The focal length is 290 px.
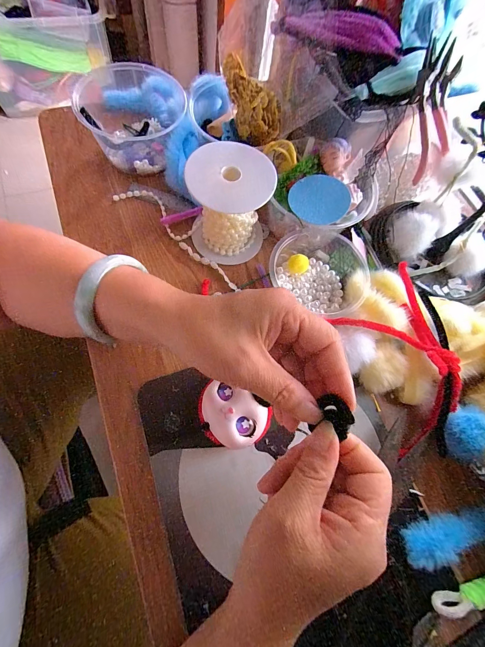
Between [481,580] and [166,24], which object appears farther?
[166,24]

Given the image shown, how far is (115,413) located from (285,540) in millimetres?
180

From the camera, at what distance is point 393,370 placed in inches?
10.62

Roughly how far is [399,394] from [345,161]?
0.775 feet

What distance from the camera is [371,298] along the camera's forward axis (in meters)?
0.27

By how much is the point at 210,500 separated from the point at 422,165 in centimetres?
38.6

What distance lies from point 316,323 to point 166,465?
0.579 ft

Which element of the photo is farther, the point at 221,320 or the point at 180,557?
the point at 180,557

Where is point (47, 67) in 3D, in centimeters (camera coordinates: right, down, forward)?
(-74.2, -97.0, 110.8)

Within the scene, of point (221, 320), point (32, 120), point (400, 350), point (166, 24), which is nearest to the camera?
point (221, 320)

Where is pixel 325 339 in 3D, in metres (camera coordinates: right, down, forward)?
(0.050, 0.010, 0.175)

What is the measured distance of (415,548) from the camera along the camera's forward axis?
23.5cm

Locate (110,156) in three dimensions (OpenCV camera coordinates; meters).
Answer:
(-0.155, -0.195, 0.340)

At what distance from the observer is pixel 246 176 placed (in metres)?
0.26

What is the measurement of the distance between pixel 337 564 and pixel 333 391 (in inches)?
3.30

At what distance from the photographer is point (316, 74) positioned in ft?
0.93

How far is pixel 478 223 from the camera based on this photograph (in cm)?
31.0

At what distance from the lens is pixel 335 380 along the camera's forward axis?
0.578 feet

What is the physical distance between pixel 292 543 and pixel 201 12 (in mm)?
1515

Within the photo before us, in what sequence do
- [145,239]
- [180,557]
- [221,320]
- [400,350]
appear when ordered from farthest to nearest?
[145,239] > [400,350] > [180,557] > [221,320]

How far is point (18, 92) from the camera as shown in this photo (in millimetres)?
1160

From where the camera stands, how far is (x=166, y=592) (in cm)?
21.4
